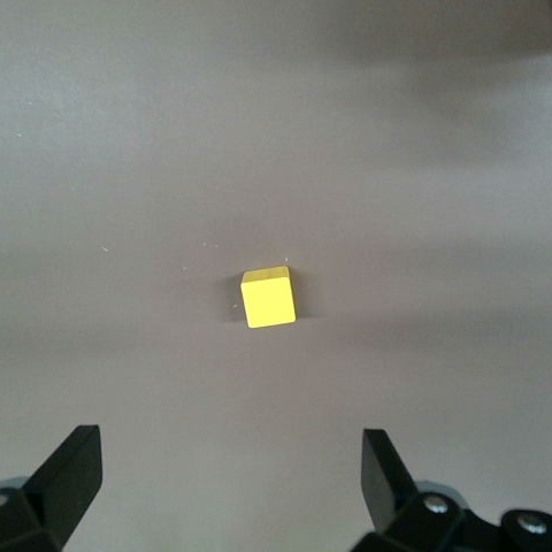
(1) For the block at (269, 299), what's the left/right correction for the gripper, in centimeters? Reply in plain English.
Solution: The sideways correction needed to align the end effector with the block at (269, 299) is 1.8 cm to the right.
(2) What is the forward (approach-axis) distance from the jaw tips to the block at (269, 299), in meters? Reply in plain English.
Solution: The forward distance from the fingertips along the gripper's pointing direction to the block at (269, 299) is 0.287 m.
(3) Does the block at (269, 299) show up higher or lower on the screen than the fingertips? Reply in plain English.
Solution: In the frame, the block at (269, 299) appears higher than the fingertips.
